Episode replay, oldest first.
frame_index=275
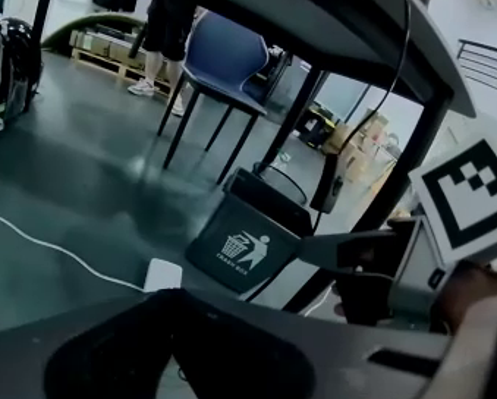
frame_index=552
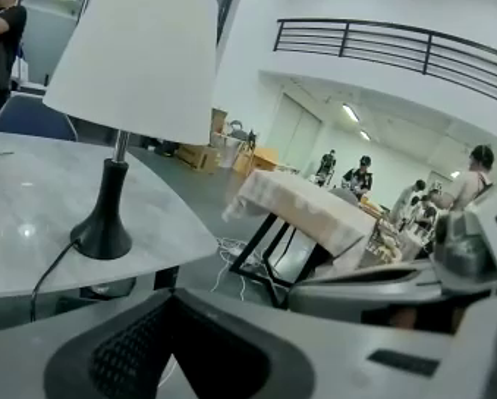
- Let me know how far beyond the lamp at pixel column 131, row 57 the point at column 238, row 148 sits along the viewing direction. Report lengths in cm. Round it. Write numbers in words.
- Four hundred thirty-six centimetres.
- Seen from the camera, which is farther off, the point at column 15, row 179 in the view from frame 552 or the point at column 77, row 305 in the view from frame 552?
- The point at column 77, row 305 in the view from frame 552.
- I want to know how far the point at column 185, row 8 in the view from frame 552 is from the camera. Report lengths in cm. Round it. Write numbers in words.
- Seventeen centimetres.
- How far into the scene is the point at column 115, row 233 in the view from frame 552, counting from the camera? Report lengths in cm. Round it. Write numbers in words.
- Twenty-eight centimetres.
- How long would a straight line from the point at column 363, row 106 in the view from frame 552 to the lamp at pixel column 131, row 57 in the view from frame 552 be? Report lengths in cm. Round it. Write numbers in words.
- Five hundred thirty-four centimetres.
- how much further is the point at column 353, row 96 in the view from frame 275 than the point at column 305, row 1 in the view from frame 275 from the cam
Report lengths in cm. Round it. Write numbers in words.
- Three hundred sixty-five centimetres.
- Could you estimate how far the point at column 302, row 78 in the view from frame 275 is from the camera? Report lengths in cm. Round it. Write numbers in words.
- Three hundred fifty-six centimetres.
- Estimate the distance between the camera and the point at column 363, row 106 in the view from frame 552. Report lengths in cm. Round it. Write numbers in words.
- Four hundred fifty-two centimetres.
